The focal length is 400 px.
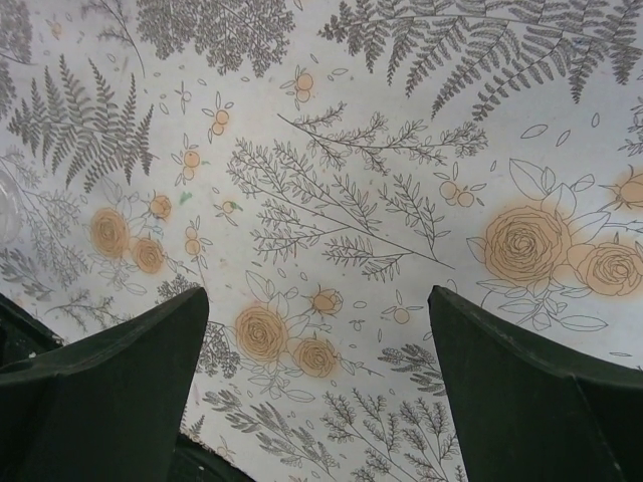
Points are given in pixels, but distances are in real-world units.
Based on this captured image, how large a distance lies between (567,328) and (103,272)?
0.32m

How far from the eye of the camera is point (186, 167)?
0.891 feet

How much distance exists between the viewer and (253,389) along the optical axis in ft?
0.91

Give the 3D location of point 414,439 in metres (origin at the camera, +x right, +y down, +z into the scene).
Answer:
(0.057, 0.119, 0.240)

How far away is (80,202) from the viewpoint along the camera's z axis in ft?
1.02

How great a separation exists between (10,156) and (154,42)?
0.584 feet

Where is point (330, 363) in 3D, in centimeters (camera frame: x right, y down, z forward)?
(0.5, 7.5, 25.3)

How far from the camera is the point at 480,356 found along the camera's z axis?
0.10 m

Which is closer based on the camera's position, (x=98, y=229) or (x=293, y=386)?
(x=293, y=386)

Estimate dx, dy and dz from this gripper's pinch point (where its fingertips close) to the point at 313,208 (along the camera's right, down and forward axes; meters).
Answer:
(-0.003, -0.042, 0.093)

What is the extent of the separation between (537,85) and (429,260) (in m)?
0.10

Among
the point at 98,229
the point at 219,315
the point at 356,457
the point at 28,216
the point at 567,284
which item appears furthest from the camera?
the point at 28,216

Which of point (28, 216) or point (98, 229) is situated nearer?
point (98, 229)

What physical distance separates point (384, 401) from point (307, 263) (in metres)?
0.10

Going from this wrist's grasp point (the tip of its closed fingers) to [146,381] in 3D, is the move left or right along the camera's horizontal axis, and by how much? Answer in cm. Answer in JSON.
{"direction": "left", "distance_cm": 4.2}

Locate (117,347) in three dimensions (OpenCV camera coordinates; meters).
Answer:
(-0.045, 0.023, 0.086)

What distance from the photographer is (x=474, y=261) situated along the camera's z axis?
0.701 feet

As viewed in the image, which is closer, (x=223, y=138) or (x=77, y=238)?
(x=223, y=138)

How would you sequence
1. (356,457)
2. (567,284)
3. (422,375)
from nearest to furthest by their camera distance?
(567,284) < (422,375) < (356,457)

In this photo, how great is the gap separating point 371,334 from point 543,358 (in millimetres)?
164

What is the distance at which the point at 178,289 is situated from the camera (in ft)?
0.95

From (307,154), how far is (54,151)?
222 mm

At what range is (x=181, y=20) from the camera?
10.16 inches

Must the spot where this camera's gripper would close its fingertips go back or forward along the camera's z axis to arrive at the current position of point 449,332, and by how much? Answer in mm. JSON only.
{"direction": "back", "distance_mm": 24}

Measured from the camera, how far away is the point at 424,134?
0.702 feet

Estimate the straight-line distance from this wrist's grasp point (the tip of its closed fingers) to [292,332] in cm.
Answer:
11.8

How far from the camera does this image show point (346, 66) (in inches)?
8.83
